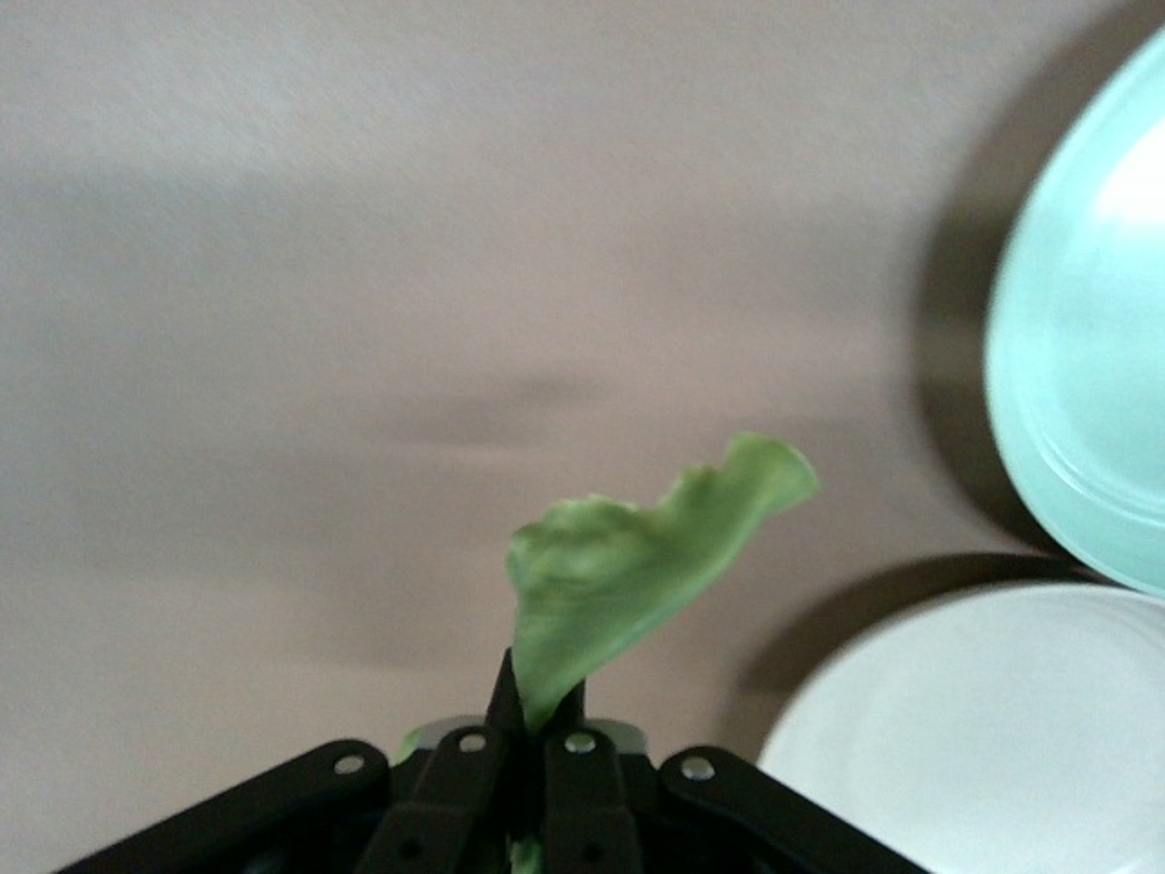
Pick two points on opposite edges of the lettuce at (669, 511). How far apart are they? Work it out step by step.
Real size ≈ 6.7 cm
Endpoints: (514, 641), (762, 435)
Apparent size = sqrt((762 - 514)^2 + (641 - 435)^2) = 322 px
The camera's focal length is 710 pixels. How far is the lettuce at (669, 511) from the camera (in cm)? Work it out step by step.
Distance from the camera = focal length * real size / apparent size = 710 * 6.7 / 322 = 14.8 cm
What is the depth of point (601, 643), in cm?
13.6
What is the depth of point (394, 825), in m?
0.092
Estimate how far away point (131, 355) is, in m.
0.245
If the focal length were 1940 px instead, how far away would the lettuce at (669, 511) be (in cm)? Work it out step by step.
Distance from the camera = focal length * real size / apparent size = 1940 * 6.7 / 322 = 40.4 cm
